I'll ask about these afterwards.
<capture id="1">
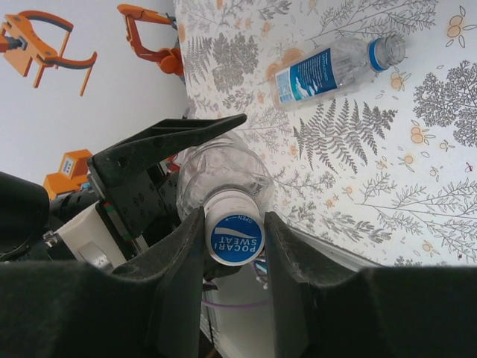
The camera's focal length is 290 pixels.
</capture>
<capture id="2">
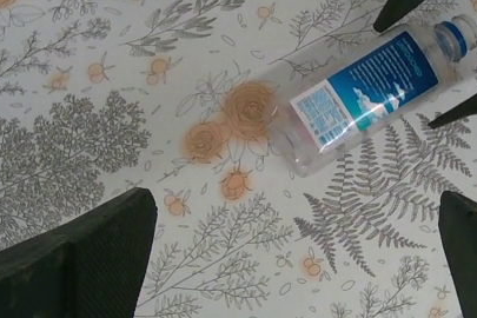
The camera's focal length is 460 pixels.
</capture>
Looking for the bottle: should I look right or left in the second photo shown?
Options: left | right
right

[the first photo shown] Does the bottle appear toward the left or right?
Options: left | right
right

